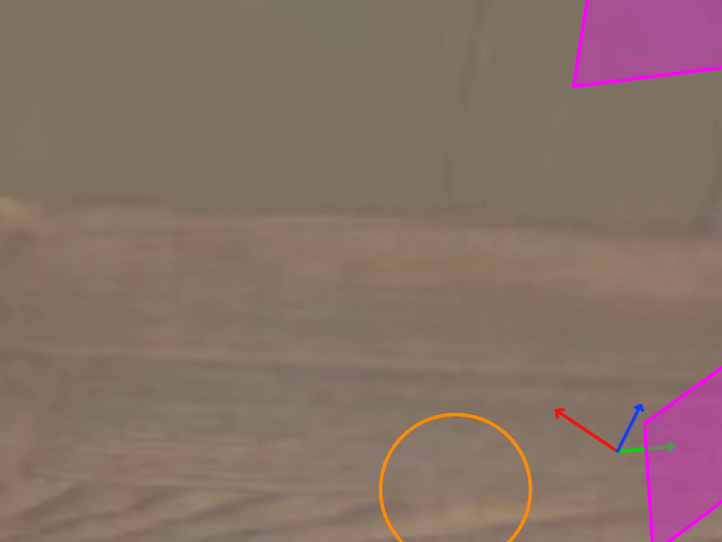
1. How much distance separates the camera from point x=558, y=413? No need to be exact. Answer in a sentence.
It's about 48 cm away.
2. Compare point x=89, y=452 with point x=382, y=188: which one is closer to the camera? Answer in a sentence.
Point x=89, y=452 is in front.
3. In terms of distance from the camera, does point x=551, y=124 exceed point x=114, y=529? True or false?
True
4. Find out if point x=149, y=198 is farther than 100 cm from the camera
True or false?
False
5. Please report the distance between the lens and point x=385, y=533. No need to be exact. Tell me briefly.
Approximately 39 cm.
